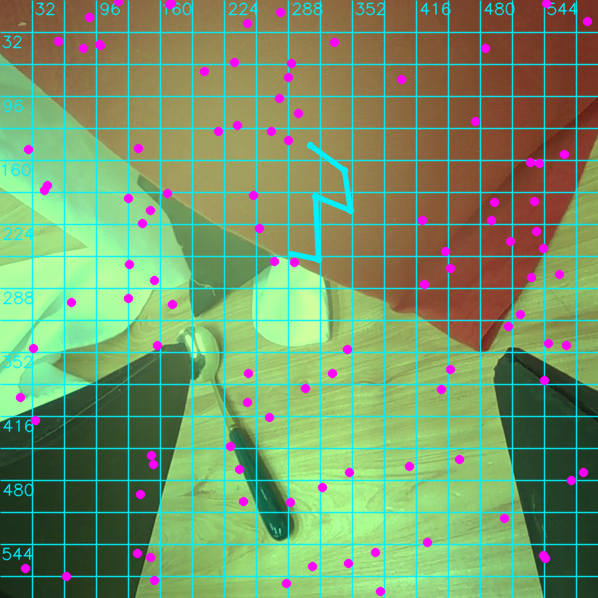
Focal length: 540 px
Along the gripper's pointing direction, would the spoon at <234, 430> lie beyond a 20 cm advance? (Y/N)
N
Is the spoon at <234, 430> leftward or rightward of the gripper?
left
